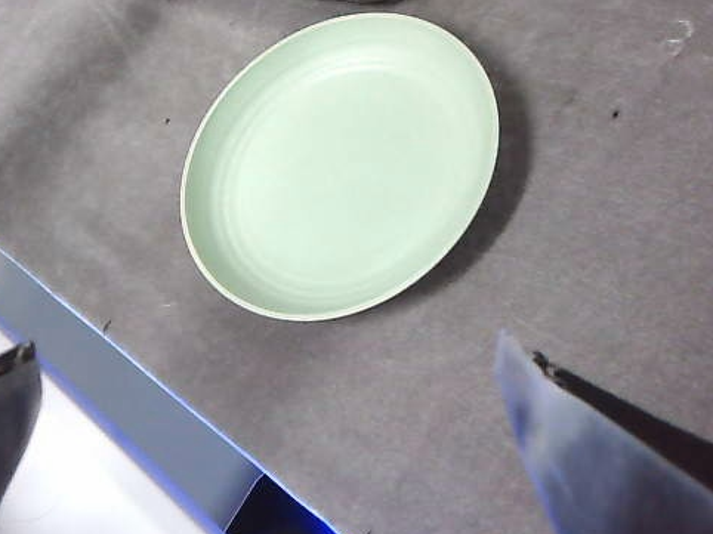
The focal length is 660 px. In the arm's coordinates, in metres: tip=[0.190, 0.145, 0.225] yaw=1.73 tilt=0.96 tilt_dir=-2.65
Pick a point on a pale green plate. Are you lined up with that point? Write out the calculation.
Pale green plate: pixel (342, 159)
Spot straight below the gripper: (465, 500)
Gap right in the picture ≈ -0.045 m
Gap up in the picture ≈ 0.192 m
Picture right, in the arm's axes = (cos(yaw), sin(yaw)) = (cos(1.73), sin(1.73)) = (-0.159, 0.987)
Picture up, in the arm's axes = (-sin(yaw), cos(yaw)) = (-0.987, -0.159)
Move = gap right * picture right + gap up * picture up = -0.045 * (-0.159, 0.987) + 0.192 * (-0.987, -0.159) = (-0.182, -0.075) m
New position = tip + move = (0.190, 0.145) + (-0.182, -0.075) = (0.008, 0.070) m
Distance to move = sqrt((-0.182)^2 + (-0.075)^2) = 0.197 m
Lined up (within 0.02 m)? 0.197 >= 0.02, so no
